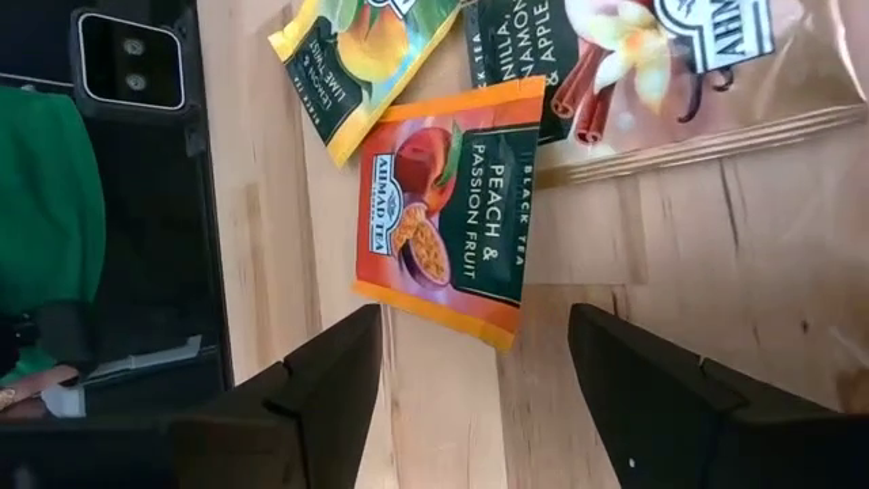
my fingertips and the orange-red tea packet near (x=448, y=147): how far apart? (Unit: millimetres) 48 millimetres
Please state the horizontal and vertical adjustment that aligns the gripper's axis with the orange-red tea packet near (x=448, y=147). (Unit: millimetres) left by 9 millimetres; up by 38 millimetres
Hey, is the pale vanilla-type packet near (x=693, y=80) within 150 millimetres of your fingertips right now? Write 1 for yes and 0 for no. 1
